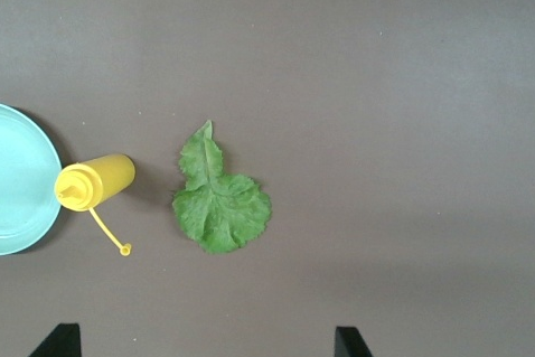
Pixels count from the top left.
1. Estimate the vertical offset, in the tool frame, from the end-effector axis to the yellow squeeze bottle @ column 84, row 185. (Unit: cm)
Up 2.4 cm.
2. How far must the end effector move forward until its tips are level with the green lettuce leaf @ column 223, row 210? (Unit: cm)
Approx. 39.7 cm.
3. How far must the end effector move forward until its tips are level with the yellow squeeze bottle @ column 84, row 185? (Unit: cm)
Approx. 25.6 cm.
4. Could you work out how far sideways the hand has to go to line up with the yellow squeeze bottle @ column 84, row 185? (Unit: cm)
Left 13.5 cm.
